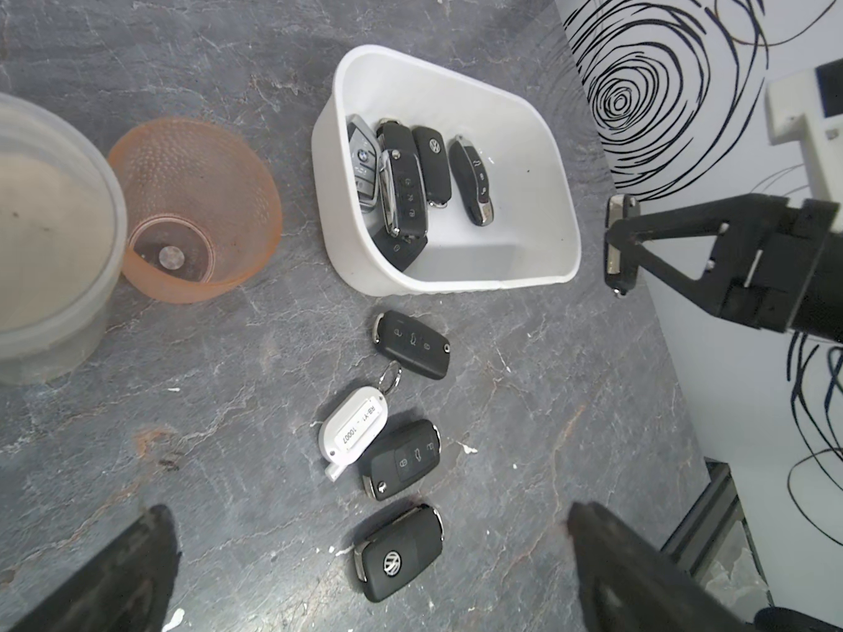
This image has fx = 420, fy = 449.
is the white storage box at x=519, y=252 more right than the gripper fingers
yes
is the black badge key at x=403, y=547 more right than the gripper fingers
yes
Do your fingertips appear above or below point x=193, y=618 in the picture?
above
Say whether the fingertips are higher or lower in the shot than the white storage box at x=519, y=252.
lower
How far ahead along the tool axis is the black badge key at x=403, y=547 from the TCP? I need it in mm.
104 millimetres
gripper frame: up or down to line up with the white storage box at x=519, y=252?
down
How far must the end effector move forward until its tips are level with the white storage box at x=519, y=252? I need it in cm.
32.8 centimetres
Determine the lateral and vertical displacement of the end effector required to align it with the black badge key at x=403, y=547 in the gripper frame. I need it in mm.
right: 21 millimetres, down: 170 millimetres
